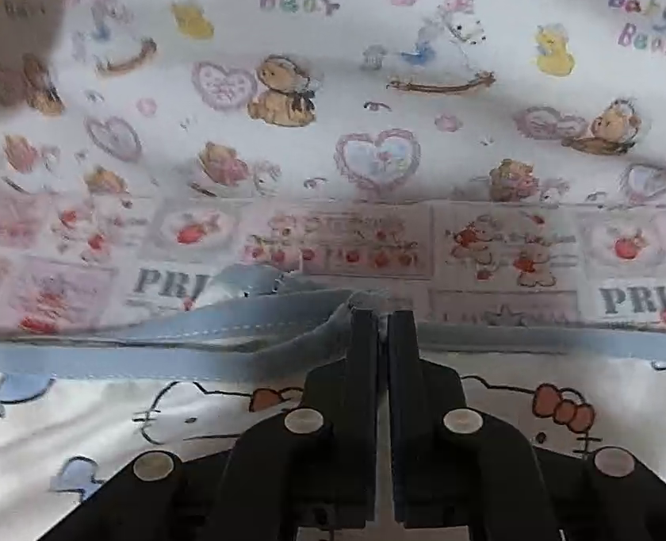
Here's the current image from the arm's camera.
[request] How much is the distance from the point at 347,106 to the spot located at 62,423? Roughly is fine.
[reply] 15 cm
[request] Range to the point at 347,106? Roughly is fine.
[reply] 18 cm
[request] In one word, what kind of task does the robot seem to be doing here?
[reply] Folding
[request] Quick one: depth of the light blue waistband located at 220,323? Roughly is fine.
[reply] 15 cm
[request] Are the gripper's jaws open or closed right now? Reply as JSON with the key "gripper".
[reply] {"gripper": "closed"}
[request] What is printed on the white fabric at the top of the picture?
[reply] It has teddy bears, hearts, rocking horses and yellow ducks printed on it.
